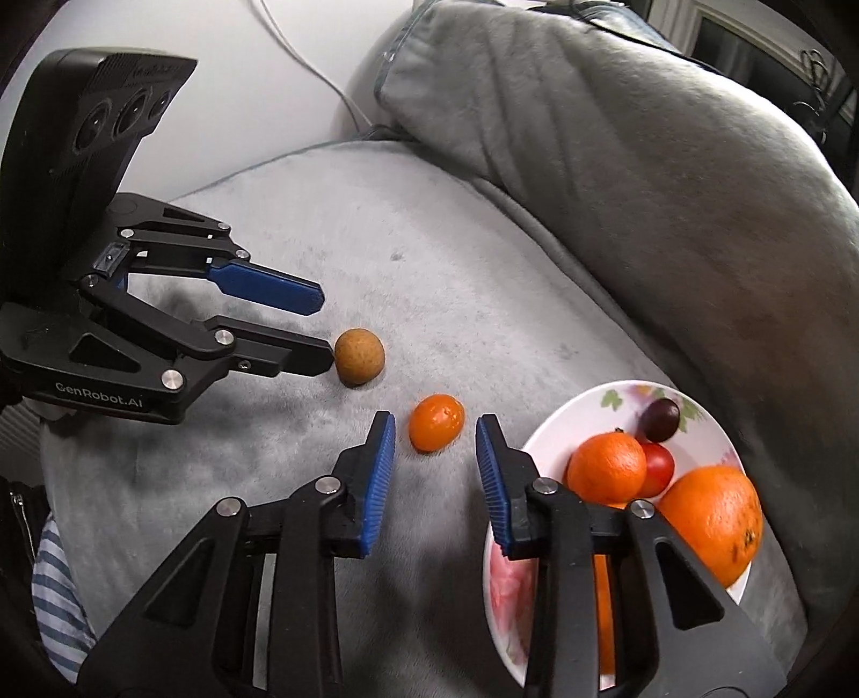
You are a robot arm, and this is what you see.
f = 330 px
Along the viewing direction, how far away is the flowered plate? Give it in centimetres. Round it. Say it as you would aloud.
Answer: Fifteen centimetres.
check: width of the small orange kumquat < 1.6 centimetres?
Answer: No.
Identify the one closer to the camera: the mandarin or the dark plum.
Answer: The mandarin.
